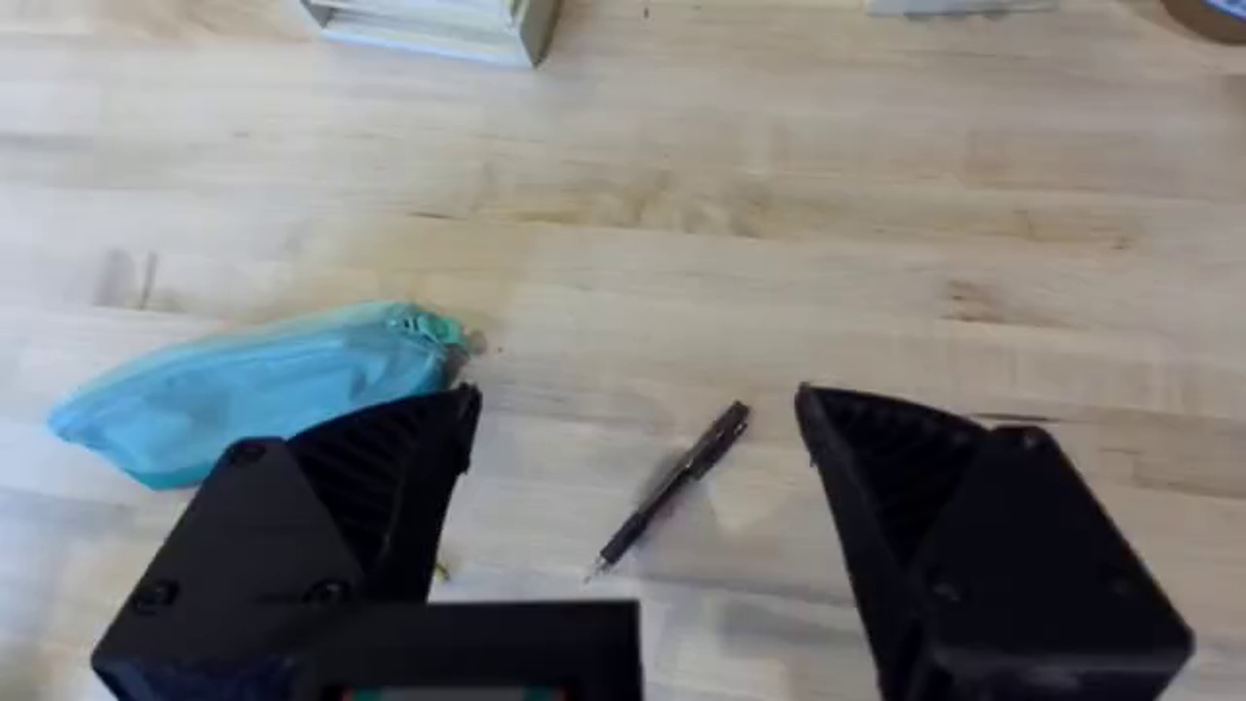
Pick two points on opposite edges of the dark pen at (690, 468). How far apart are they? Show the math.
Actual size ≈ 14.8 cm
Edge pixels: (586, 580), (747, 408)
Apparent size = √((747 − 586)² + (580 − 408)²) = 236 px
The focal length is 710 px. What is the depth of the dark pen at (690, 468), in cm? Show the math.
Depth = focal length × actual size / apparent size = 710 × 14.8 / 236 = 44.5 cm
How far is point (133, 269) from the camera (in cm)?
54.1
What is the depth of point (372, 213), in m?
0.526
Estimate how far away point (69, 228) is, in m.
0.558
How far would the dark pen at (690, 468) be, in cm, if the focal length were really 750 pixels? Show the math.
Depth = focal length × actual size / apparent size = 750 × 14.8 / 236 = 47.0 cm
